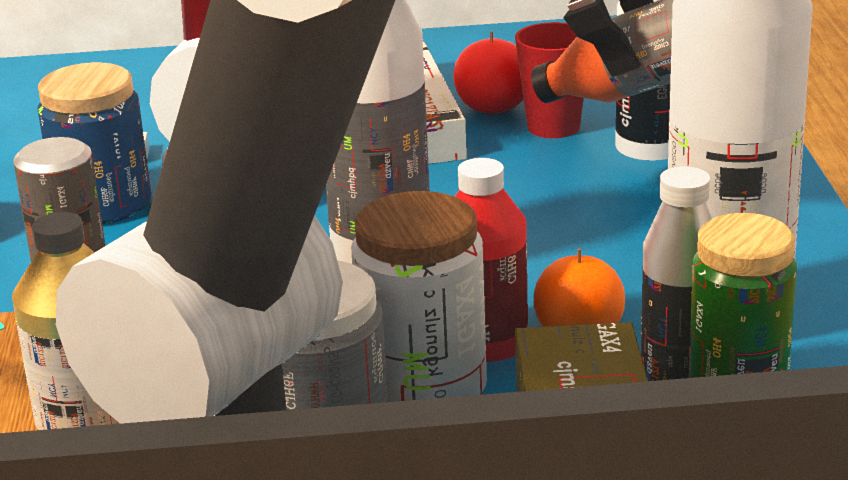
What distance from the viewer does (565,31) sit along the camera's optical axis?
1.468m

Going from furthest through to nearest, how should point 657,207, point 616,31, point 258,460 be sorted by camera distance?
point 657,207, point 616,31, point 258,460

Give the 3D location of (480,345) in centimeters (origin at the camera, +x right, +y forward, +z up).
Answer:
(3.6, 108.8, -6.8)

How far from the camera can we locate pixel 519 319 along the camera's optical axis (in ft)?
3.763

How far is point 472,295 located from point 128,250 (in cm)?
31.4

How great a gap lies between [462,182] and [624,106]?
13.31 inches

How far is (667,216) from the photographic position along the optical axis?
1.036 meters

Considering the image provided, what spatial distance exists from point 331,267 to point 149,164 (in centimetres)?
62.9

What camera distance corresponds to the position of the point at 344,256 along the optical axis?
1240 millimetres

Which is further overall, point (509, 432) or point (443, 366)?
point (443, 366)

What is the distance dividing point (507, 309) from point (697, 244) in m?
0.157

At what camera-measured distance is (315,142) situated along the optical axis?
0.742 metres

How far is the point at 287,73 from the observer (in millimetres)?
708

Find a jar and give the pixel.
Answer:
(104, 126)

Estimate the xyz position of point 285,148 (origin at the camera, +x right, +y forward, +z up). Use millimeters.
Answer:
(-60, 736, 40)

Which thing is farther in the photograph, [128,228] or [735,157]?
[128,228]

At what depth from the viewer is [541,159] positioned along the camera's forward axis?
1.427 meters

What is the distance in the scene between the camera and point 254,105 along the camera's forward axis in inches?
28.38
